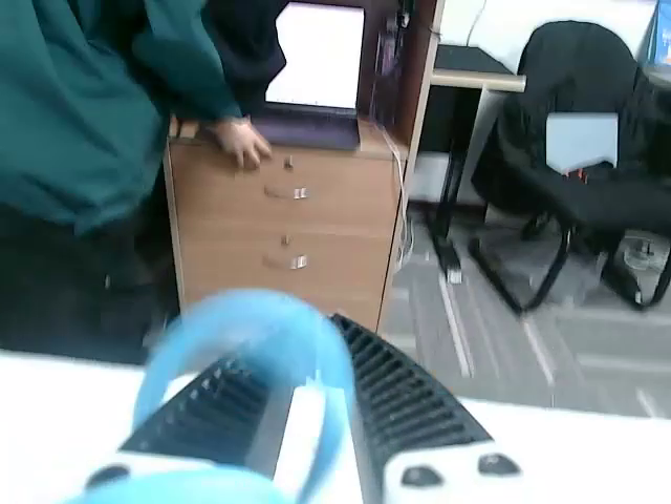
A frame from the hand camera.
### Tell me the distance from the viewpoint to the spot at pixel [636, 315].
187.6 cm.

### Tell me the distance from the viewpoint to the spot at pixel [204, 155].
113.1 cm.

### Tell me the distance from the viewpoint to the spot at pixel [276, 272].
133.3 cm.

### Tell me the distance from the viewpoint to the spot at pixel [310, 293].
138.9 cm.

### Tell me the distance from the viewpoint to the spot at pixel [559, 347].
167.7 cm.

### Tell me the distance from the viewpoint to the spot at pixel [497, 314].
180.2 cm.

